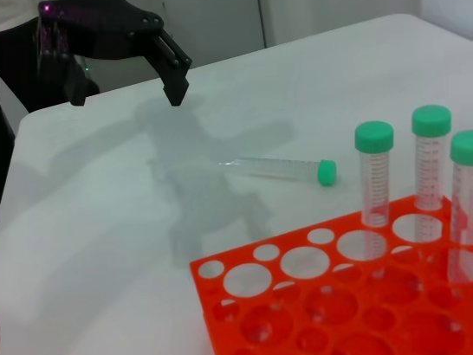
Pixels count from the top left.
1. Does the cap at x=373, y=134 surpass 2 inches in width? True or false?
False
